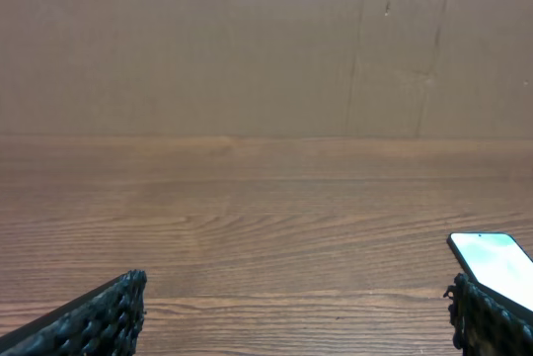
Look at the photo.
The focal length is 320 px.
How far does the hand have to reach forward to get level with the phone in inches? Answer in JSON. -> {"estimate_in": 7.8}
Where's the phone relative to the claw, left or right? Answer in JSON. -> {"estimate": "right"}
